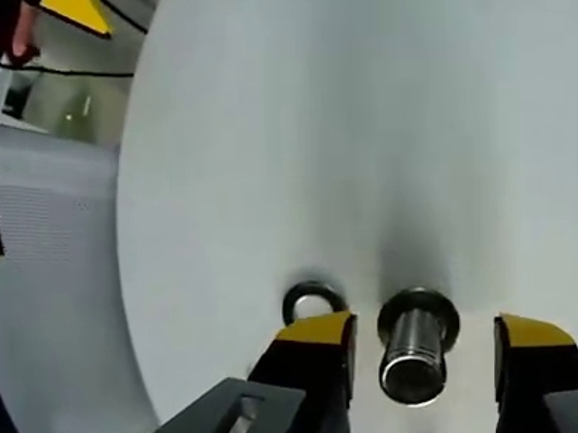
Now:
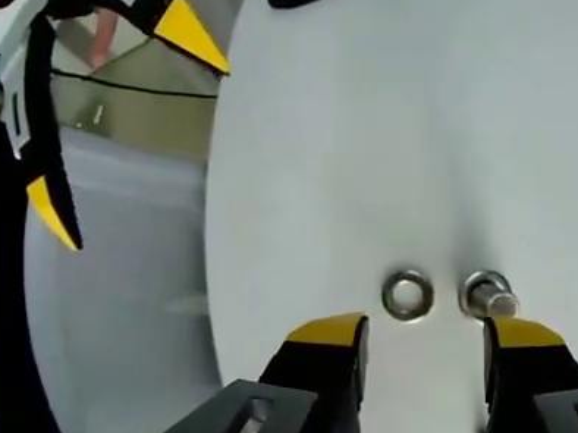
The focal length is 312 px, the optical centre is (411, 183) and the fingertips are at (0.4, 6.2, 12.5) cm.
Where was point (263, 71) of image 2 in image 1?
[181, 40]
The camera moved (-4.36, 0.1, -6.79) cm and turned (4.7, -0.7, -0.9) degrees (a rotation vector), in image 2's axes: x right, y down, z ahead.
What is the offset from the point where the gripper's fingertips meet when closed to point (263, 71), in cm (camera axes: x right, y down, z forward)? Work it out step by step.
In image 1: (181, 40)
Lens distortion: too large to triangulate
Depth ≈ 25.9 cm
Right of the camera ≈ -14.0 cm
Down from the camera ≈ -10.7 cm
From the fingertips = (right, down, depth) − fingertips = (-14.0, -10.7, 25.9) − (0.4, 6.2, 12.5) = (-14.4, -16.9, 13.4) cm
Between the fingers? no
